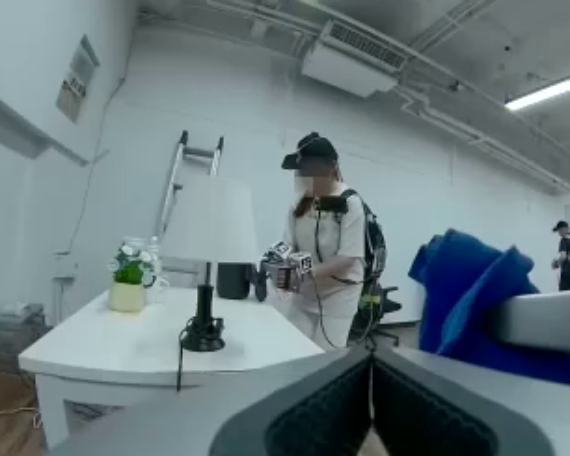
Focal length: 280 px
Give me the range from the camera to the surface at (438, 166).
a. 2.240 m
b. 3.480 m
b
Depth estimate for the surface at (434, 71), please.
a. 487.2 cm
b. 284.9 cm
b
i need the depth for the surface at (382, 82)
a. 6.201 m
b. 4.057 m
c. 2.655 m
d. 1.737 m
c
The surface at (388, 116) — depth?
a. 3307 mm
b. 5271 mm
a
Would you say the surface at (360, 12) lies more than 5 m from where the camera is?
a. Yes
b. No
b
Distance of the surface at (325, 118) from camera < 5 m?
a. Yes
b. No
a
